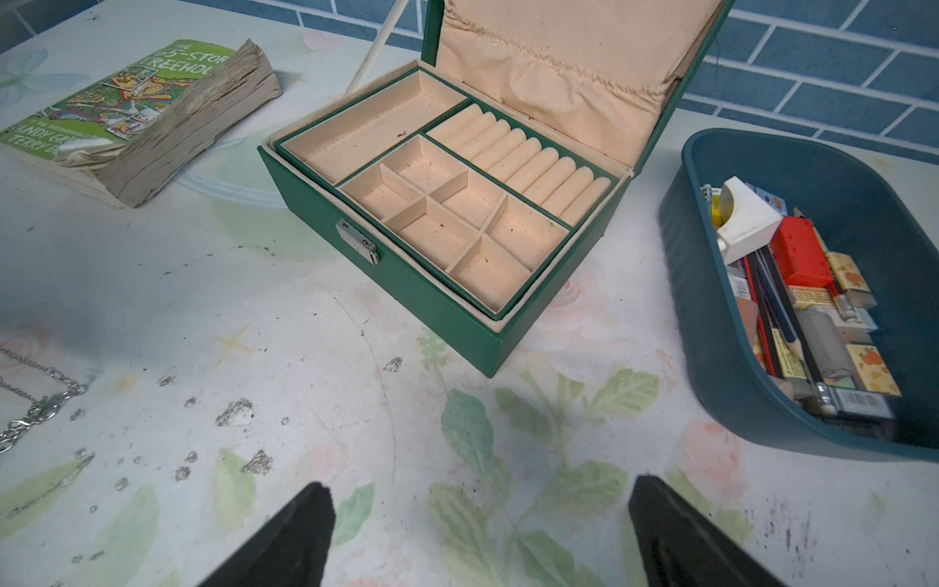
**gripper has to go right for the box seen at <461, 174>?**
No

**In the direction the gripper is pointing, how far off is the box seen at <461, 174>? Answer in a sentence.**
To be level with the box seen at <461, 174>, the gripper must still advance 0.208 m.

